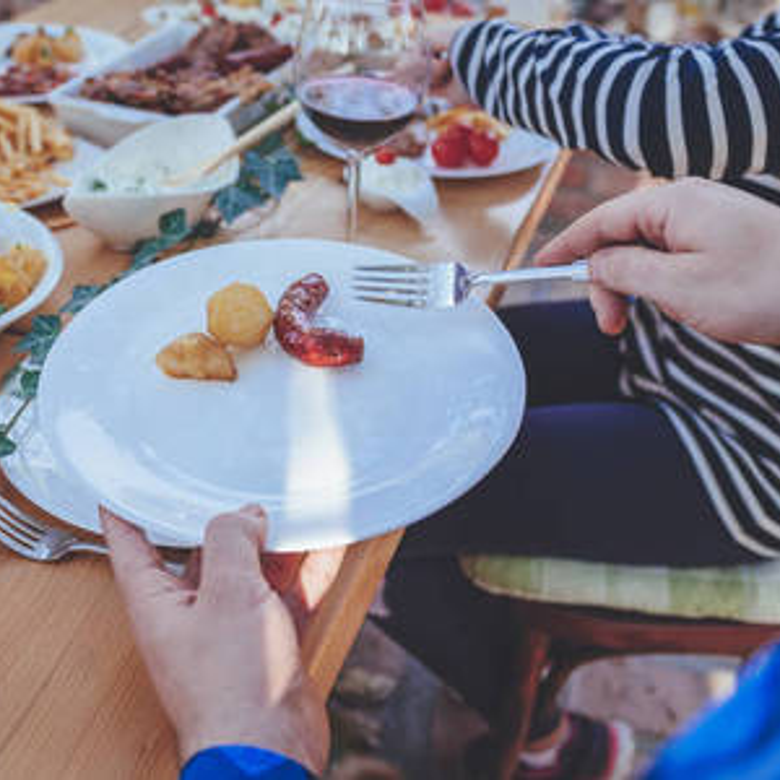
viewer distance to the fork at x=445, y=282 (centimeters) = 70.2
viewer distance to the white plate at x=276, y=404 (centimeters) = 63.2
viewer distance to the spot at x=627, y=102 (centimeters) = 80.2
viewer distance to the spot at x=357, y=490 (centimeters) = 57.3
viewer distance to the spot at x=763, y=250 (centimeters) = 61.8
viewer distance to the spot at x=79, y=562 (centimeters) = 59.0
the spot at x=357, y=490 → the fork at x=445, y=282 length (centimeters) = 18.2
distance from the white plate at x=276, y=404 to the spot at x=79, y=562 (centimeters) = 13.5
